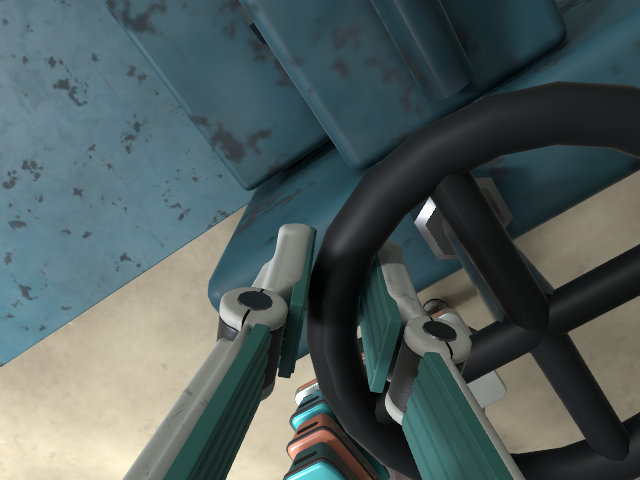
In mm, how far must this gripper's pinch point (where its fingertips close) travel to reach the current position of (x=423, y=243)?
130

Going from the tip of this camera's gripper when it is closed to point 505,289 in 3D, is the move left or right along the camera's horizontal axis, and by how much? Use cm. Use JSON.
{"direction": "right", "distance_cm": 5.3}

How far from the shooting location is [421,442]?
0.116 meters

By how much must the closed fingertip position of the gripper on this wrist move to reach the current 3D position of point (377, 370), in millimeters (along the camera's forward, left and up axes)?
(-35, -10, -21)

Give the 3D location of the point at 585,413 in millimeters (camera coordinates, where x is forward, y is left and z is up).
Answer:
(176, -93, -61)

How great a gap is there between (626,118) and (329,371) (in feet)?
0.381

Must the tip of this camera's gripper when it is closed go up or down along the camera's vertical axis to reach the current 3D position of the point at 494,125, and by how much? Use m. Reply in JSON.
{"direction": "up", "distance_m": 0.046}

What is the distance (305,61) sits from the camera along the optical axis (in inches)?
10.74

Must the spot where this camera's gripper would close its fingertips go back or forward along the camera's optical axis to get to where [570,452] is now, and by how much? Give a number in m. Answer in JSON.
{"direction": "forward", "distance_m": 0.020}

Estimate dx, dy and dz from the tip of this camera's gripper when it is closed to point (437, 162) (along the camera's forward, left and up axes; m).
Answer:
(-0.030, -0.027, 0.036)

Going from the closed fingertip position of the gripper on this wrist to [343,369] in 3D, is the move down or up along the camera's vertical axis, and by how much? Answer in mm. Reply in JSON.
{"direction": "down", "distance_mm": 29}

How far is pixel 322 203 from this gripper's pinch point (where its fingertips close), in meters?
0.135

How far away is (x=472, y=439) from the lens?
0.095m

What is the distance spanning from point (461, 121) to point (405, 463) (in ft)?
0.404

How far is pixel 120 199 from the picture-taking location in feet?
2.700

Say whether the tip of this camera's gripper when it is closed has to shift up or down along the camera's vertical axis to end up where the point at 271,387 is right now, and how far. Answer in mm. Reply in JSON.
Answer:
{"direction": "down", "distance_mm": 24}

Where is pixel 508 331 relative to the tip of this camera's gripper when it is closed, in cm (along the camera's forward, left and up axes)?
(-0.5, -5.7, -1.6)

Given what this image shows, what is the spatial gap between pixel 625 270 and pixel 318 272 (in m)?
0.096

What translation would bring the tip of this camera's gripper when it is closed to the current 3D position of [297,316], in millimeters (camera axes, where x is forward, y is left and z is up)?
(-41, 12, -5)

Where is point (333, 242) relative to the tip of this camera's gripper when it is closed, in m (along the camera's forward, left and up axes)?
(-0.017, 0.002, 0.014)
